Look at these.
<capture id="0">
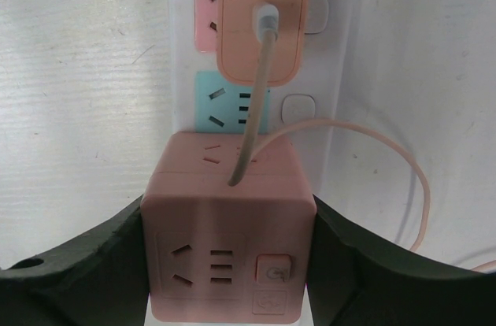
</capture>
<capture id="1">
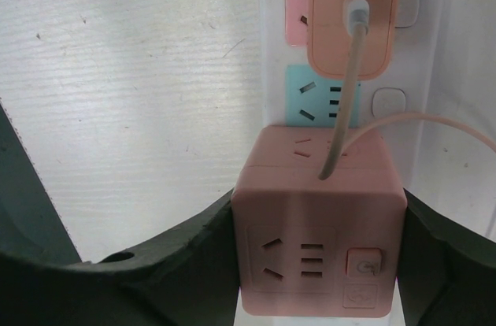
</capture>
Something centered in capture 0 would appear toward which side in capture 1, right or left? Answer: Right.
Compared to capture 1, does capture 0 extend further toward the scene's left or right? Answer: Right.
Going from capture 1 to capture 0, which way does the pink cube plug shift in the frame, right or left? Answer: Left.
